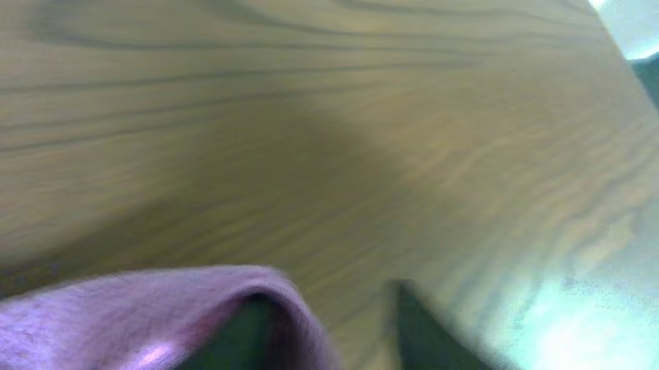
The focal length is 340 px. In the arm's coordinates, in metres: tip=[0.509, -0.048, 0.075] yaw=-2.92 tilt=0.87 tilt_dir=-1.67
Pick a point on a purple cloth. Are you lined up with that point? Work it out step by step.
Purple cloth: at (127, 322)
Where the gripper would land if it went straight down: (269, 310)
Gap right in the picture: about -0.060 m
Gap up in the picture: about -0.006 m
Picture right, in the arm's axes = (cos(yaw), sin(yaw)) = (cos(-2.92), sin(-2.92)) = (-0.976, -0.220)
Picture up, in the arm's axes = (-sin(yaw), cos(yaw)) = (0.220, -0.976)
Move = gap right * picture right + gap up * picture up = -0.060 * (-0.976, -0.220) + (-0.006) * (0.220, -0.976) = (0.057, 0.019) m
New position = tip + move = (0.509, -0.048) + (0.057, 0.019) = (0.566, -0.029) m
Distance to move = sqrt(0.057^2 + 0.019^2) = 0.060 m
Lined up (within 0.02 m)? 0.060 >= 0.02, so no
